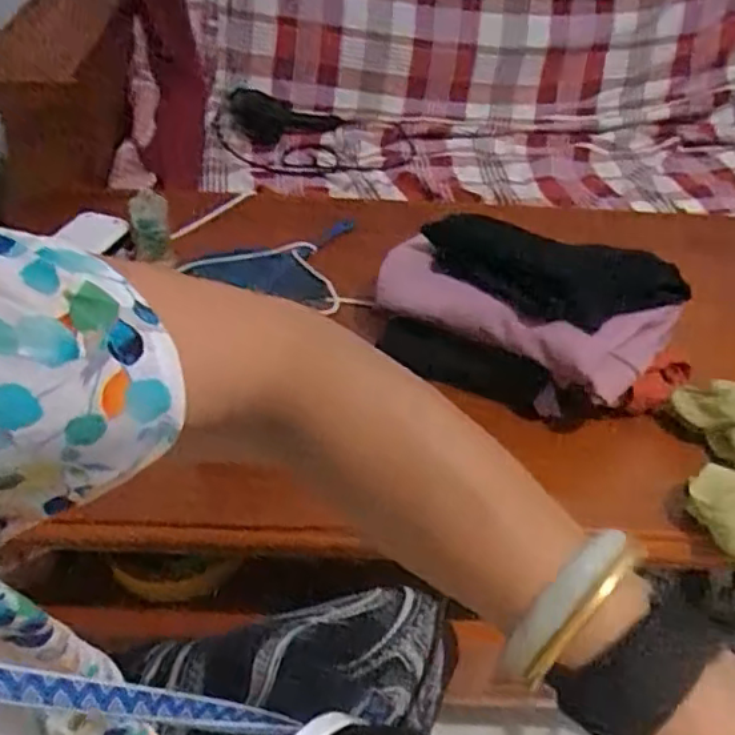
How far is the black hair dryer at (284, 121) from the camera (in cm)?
141.8
